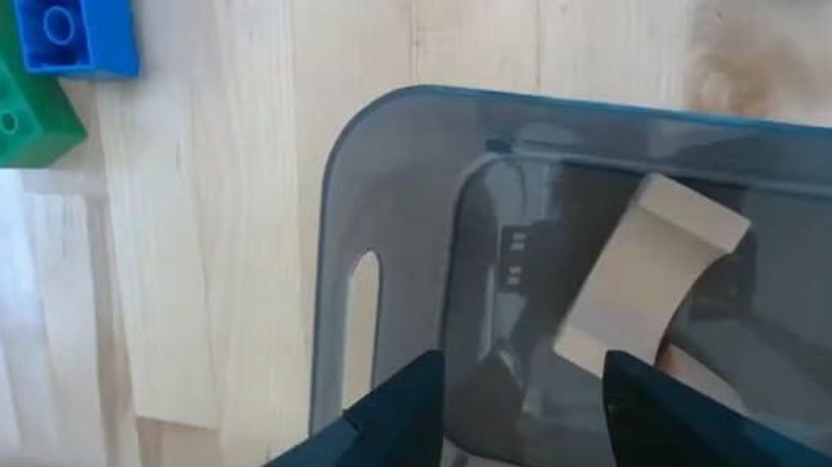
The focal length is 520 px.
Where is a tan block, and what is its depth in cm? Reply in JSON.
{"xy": [651, 286], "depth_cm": 17.0}
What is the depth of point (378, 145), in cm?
20.3
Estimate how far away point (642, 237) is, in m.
0.169
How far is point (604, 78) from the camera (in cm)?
18.8
